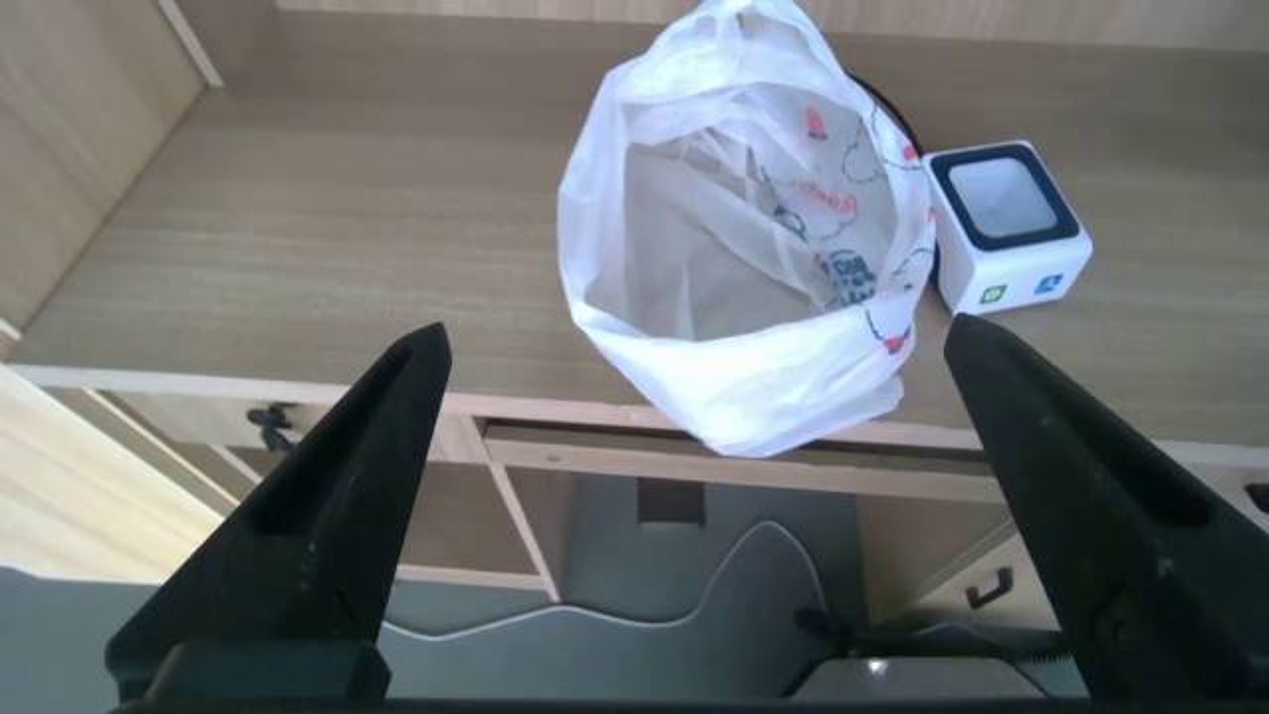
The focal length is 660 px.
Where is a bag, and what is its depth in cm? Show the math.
Location: (744, 238)
Edges: (607, 76), (899, 401)
Size in pixels = √((899 − 607)² + (401 − 76)²) = 437 px
True size ≈ 29.3 cm
Depth = focal length × true size / size in pixels = 660 × 29.3 / 437 = 44.3 cm
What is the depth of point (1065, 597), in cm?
9.2
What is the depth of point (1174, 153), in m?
0.556
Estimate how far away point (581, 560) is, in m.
1.029
